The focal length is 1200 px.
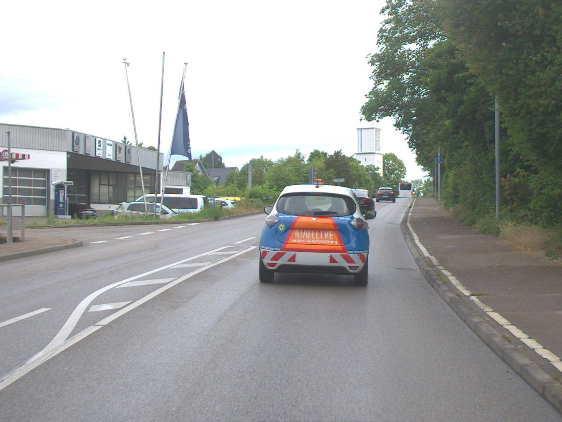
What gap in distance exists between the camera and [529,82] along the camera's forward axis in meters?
22.9

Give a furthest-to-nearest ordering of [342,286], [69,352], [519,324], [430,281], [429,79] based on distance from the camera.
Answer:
[429,79]
[430,281]
[342,286]
[519,324]
[69,352]

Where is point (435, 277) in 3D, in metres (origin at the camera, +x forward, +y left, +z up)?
(20.70, -2.66, -1.14)

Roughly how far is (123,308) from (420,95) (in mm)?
42597

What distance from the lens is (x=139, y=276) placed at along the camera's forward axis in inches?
762

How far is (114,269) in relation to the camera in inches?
822

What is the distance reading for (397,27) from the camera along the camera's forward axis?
173ft

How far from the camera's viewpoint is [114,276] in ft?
63.1

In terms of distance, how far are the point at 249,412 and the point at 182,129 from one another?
1738 inches

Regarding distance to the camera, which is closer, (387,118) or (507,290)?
(507,290)

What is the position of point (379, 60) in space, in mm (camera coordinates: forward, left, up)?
(48311, -3970, 6006)

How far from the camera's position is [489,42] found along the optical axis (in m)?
22.6

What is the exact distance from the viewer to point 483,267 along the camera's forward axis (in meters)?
21.3

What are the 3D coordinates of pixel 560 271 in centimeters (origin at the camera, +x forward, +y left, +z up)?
(1973, -459, -99)

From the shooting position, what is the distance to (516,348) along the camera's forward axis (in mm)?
11029

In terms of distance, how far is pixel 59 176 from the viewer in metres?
75.7

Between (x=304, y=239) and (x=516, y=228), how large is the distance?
15180mm

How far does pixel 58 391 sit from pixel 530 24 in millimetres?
14851

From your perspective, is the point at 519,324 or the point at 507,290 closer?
the point at 519,324

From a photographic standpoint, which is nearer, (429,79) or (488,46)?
(488,46)

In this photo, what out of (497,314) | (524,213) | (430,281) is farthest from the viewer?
(524,213)

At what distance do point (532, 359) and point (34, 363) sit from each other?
4.26 meters

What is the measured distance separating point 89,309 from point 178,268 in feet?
23.3
